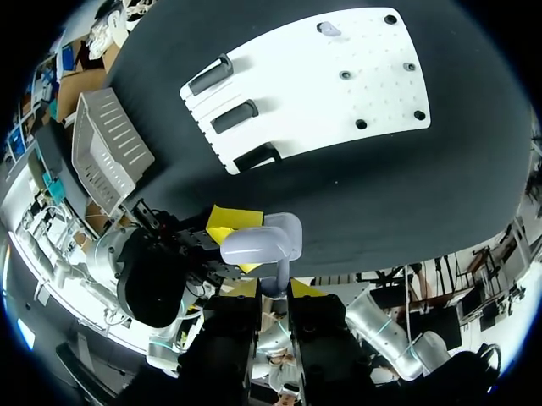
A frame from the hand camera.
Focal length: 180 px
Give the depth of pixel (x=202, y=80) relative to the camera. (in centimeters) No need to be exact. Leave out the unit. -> 15
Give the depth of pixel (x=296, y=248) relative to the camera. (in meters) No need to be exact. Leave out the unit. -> 0.12
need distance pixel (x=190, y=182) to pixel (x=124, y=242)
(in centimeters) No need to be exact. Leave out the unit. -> 18
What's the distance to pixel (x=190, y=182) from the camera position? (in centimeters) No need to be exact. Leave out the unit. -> 31
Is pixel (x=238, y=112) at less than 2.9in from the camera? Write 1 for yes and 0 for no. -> 0
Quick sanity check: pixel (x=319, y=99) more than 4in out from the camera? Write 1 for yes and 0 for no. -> 1
